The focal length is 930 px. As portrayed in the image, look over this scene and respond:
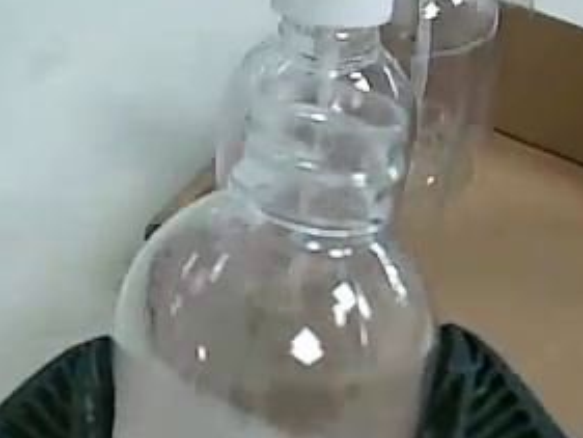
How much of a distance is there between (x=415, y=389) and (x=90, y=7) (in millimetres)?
295

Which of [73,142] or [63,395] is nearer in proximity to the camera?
[63,395]

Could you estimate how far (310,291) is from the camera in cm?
12.0

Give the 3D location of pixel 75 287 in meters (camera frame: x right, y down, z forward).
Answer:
(-0.064, 0.020, 0.278)

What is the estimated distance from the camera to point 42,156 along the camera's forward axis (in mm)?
317

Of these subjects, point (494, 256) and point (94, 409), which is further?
point (494, 256)

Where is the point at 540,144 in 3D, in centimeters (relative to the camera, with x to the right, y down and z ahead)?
(9.0, -2.7, 33.9)

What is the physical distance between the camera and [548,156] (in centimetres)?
33.9

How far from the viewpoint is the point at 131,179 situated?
1.031ft

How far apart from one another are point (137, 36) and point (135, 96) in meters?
0.039

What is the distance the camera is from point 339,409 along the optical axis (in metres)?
0.125

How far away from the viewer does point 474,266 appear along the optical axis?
299mm

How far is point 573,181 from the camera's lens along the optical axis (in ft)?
1.082

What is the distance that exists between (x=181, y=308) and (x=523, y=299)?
0.623 ft

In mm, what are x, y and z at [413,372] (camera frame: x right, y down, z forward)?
(17, 21, 127)

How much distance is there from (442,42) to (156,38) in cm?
16.7

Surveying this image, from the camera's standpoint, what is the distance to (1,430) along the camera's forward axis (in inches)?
4.18

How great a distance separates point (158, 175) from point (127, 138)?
0.022 metres

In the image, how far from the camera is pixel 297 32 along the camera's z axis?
0.180 meters

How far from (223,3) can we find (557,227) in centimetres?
17.2
